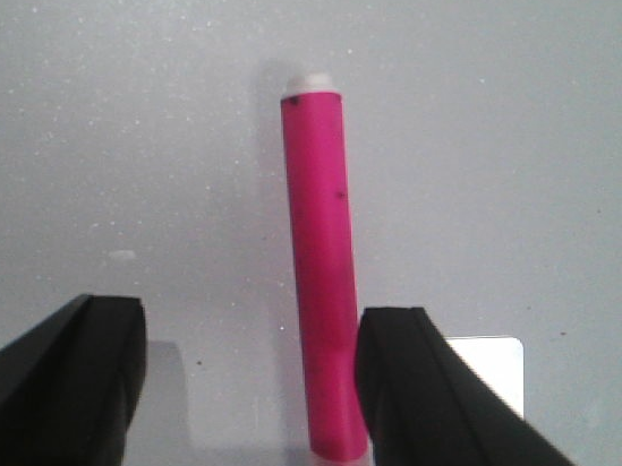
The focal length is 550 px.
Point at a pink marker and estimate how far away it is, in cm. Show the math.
Location: (311, 102)
Endpoints: (309, 75), (338, 461)
Size in pixels = √((338 - 309)² + (461 - 75)²) = 387 px
Real size ≈ 9.8 cm
Distance from the camera = focal length · real size / size in pixels = 550 · 9.8 / 387 = 13.9 cm
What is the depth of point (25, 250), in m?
0.149
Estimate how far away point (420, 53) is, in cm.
15.4
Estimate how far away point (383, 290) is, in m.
0.155
